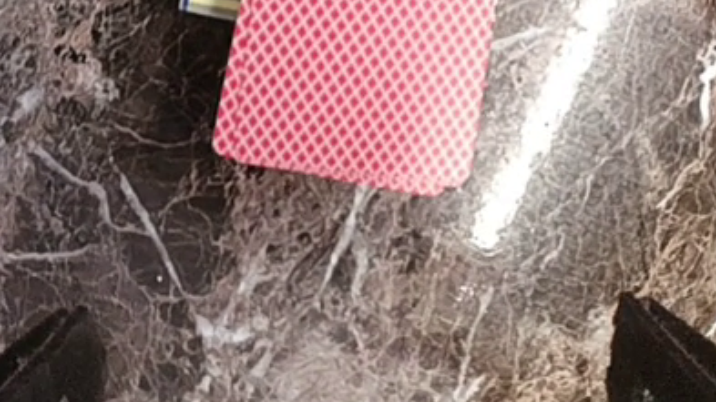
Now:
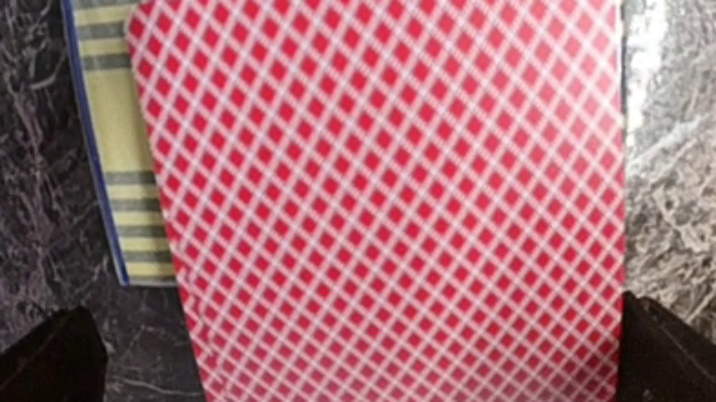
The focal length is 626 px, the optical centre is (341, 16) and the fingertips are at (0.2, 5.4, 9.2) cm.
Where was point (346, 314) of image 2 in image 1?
[333, 43]
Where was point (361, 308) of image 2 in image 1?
[342, 41]
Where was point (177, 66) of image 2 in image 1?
out of view
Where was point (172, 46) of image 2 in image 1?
out of view
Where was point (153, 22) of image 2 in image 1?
out of view
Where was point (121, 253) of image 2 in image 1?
out of view
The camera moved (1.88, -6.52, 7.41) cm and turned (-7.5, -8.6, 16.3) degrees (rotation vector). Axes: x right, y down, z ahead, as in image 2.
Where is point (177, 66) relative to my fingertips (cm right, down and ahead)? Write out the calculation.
Same point in image 1: out of view, so can't triangulate
Depth by eye ≈ 7.9 cm
Right of the camera = (x − centre x) × depth / focal length = (177 − 341) × 7.9 / 626 = -2.1 cm
Down from the camera = (y − centre y) × depth / focal length = (66 − 16) × 7.9 / 626 = 0.6 cm
From the fingertips = (right, down, depth) − fingertips = (-2.1, 0.6, 7.9) − (0.2, 5.4, 9.2) = (-2.3, -4.8, -1.3) cm
Between the fingers? no
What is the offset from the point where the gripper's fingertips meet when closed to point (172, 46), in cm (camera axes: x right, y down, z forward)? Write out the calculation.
Same point in image 1: out of view, so can't triangulate
Depth by eye ≈ 7.9 cm
Right of the camera = (x − centre x) × depth / focal length = (172 − 341) × 7.9 / 626 = -2.1 cm
Down from the camera = (y − centre y) × depth / focal length = (46 − 16) × 7.9 / 626 = 0.4 cm
From the fingertips = (right, down, depth) − fingertips = (-2.1, 0.4, 7.9) − (0.2, 5.4, 9.2) = (-2.3, -5.0, -1.3) cm
Between the fingers? no
